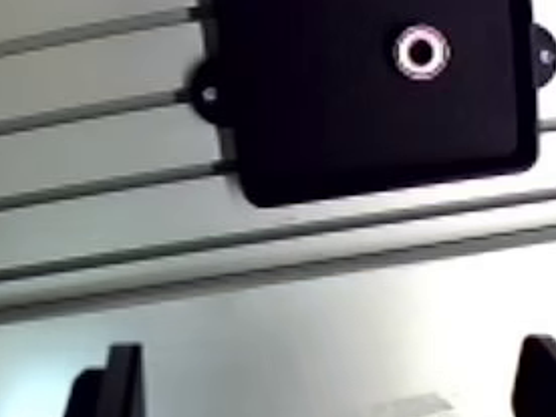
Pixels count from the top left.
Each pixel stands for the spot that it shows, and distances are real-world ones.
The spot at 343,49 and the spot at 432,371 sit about 242mm from each other.
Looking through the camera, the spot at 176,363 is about 524mm away.
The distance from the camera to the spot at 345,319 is 530mm.
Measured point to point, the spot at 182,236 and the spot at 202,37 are 131mm apart.
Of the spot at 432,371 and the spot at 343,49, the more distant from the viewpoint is the spot at 432,371.
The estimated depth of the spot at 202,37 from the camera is 468mm.
